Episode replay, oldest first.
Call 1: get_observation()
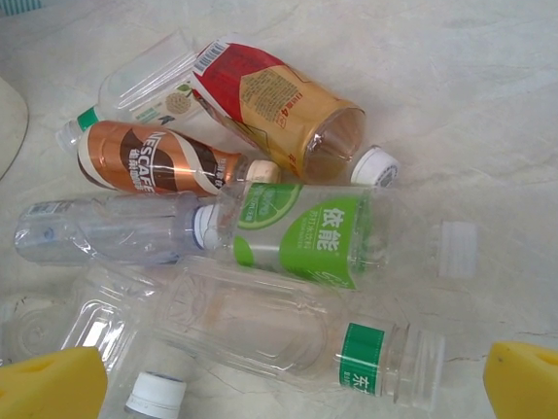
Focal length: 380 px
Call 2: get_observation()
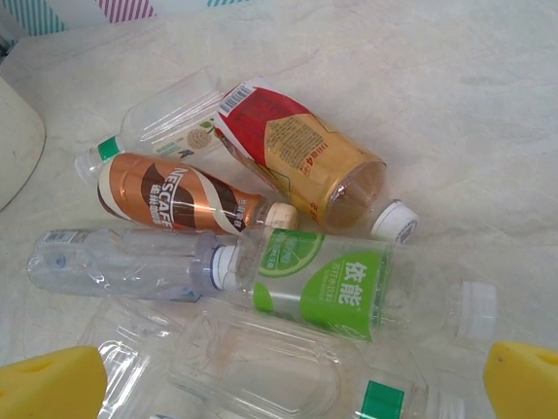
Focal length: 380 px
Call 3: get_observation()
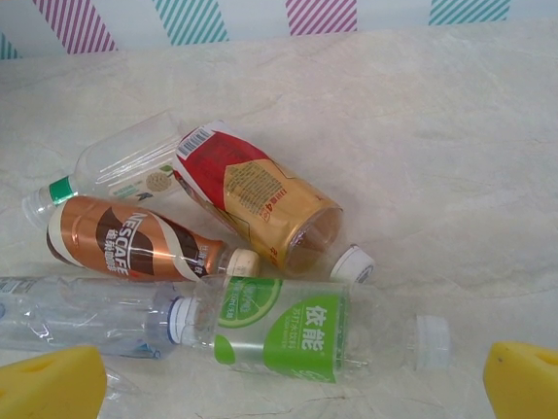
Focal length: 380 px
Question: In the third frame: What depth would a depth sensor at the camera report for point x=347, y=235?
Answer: Looking through the camera, point x=347, y=235 is about 315 millimetres away.

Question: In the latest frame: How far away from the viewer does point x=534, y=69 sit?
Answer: The distance from the camera to point x=534, y=69 is 385 millimetres.

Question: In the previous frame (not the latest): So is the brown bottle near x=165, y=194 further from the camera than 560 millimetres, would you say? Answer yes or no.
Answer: No

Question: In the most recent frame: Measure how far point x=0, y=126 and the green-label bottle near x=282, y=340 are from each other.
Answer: Taking depth into account, point x=0, y=126 and the green-label bottle near x=282, y=340 are 495 millimetres apart.

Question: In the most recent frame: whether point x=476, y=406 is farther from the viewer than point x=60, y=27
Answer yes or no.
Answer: No

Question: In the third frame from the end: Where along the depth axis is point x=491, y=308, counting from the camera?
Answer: The distance from the camera to point x=491, y=308 comes out to 221 millimetres.

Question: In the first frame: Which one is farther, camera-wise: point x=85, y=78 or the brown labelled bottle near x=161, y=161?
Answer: As for point x=85, y=78 and the brown labelled bottle near x=161, y=161, the farther away is point x=85, y=78.

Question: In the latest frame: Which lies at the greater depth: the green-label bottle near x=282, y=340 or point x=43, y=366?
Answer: Of the two, the green-label bottle near x=282, y=340 and point x=43, y=366, the farther is the green-label bottle near x=282, y=340.

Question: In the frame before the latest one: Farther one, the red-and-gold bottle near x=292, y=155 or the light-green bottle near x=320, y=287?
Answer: For the red-and-gold bottle near x=292, y=155 versus the light-green bottle near x=320, y=287, the deeper object is the red-and-gold bottle.

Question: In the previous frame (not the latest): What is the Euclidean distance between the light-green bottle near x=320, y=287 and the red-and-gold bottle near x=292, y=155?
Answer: The segment joining the light-green bottle near x=320, y=287 and the red-and-gold bottle near x=292, y=155 has a length of 98 millimetres.

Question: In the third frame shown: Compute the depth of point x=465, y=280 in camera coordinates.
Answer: In camera coordinates, point x=465, y=280 has a depth of 275 millimetres.

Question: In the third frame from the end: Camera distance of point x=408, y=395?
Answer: Along the camera's viewing axis, point x=408, y=395 is 181 millimetres out.

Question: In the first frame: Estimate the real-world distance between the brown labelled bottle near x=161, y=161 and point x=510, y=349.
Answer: A straight line from the brown labelled bottle near x=161, y=161 to point x=510, y=349 would be 262 millimetres long.

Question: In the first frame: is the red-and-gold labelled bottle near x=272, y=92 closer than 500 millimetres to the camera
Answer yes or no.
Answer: Yes

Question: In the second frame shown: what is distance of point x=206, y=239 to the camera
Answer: From the lens, point x=206, y=239 is about 278 millimetres away.

